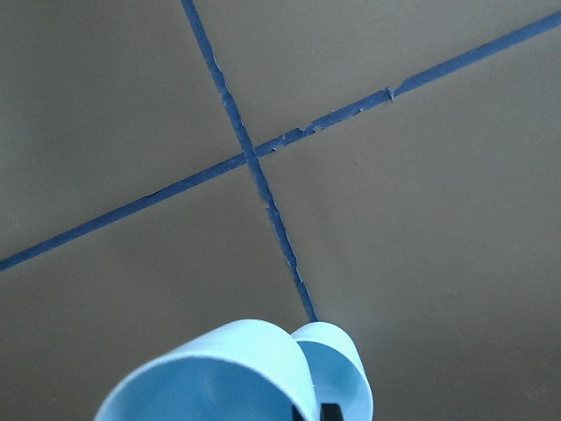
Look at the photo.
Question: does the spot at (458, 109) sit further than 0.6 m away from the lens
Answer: no

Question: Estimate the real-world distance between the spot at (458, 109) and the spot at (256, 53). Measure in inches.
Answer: 6.7 in

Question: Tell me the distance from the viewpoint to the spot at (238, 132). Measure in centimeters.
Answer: 34.6 cm

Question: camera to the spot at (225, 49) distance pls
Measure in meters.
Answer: 0.350 m

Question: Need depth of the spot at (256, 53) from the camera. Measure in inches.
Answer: 13.6 in

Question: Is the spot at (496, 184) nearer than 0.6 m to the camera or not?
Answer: yes

